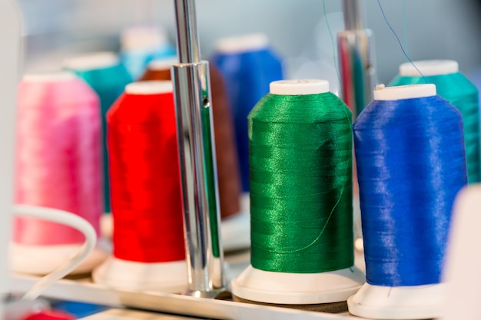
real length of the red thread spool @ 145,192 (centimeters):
11
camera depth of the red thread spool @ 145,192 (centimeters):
69
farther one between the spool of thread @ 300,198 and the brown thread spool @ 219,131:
brown thread spool
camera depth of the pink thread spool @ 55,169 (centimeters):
74
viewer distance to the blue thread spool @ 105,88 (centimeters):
82
